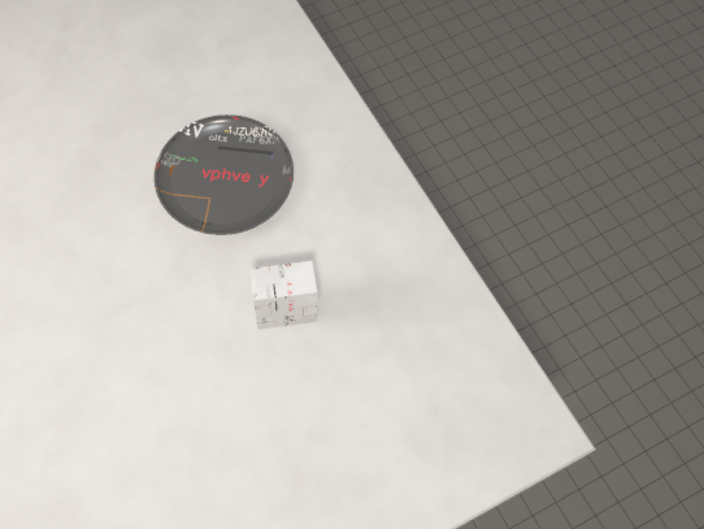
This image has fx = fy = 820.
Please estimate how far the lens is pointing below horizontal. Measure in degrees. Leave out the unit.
65
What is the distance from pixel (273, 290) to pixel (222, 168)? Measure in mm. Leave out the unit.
192
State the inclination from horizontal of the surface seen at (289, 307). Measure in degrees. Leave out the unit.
90
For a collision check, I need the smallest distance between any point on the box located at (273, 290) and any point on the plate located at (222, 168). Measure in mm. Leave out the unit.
68
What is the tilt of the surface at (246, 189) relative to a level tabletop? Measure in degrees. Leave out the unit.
0
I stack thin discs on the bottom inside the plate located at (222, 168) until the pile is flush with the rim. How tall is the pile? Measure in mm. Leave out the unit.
9
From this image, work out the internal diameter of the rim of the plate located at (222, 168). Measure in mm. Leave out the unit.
140
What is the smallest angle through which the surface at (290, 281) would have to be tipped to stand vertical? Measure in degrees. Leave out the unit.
90
